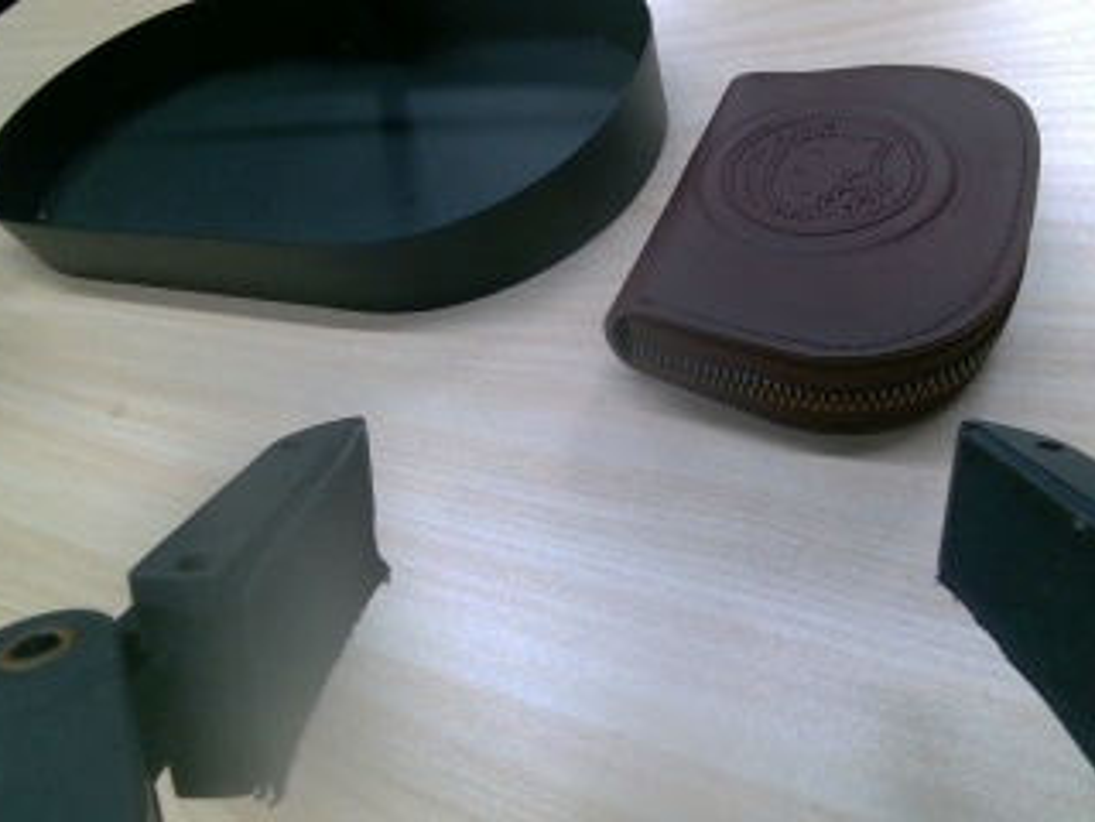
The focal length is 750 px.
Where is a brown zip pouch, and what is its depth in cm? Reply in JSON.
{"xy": [816, 299], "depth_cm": 16.1}
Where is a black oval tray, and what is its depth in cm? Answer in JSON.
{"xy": [364, 155], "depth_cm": 28.7}
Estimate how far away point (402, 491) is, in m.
0.192
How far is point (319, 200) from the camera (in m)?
0.278
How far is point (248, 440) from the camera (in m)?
0.216
